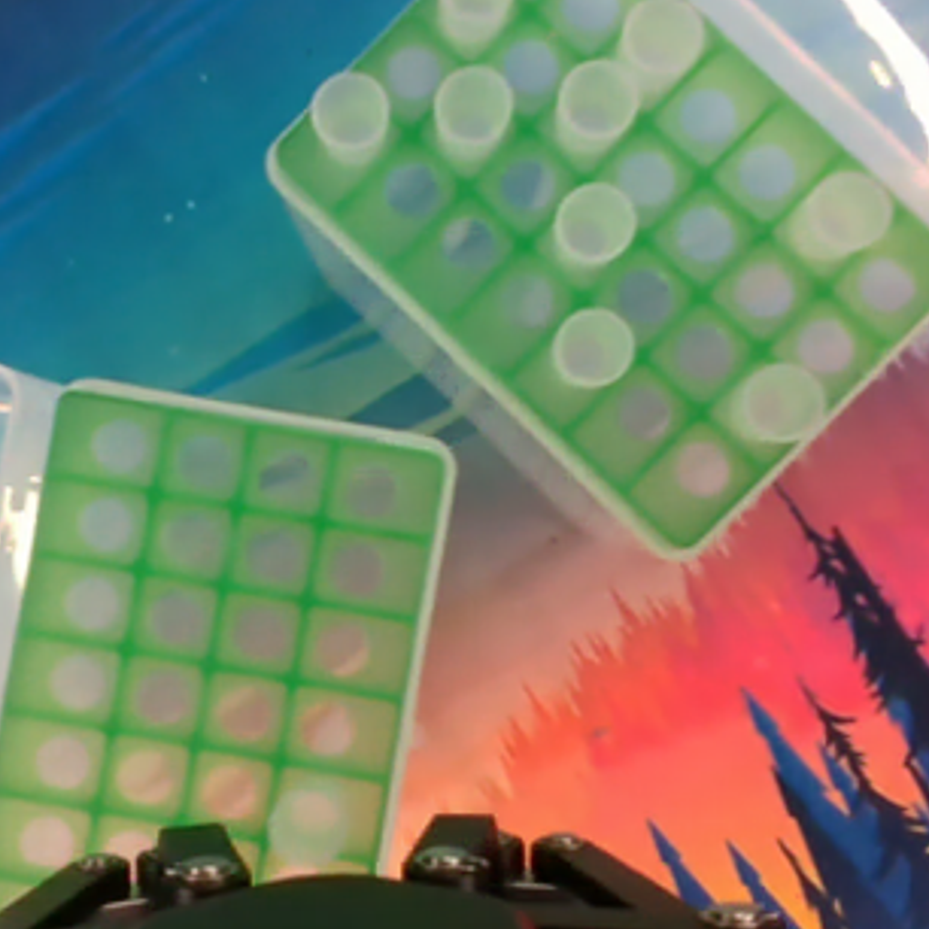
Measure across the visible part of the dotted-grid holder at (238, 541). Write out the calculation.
Physical size ≈ 8.3 cm
Edges: (15, 648), (407, 719)
Size in pixels = √((407 - 15)² + (719 - 648)²) = 398 px
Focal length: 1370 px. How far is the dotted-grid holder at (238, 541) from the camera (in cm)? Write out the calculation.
Depth = focal length · physical size / size in pixels = 1370 · 8.3 / 398 = 28.6 cm
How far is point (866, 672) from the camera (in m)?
0.413
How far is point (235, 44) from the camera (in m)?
0.425
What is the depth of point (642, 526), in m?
0.288
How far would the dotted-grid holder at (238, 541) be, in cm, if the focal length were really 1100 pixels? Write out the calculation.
Depth = focal length · physical size / size in pixels = 1100 · 8.3 / 398 = 22.9 cm
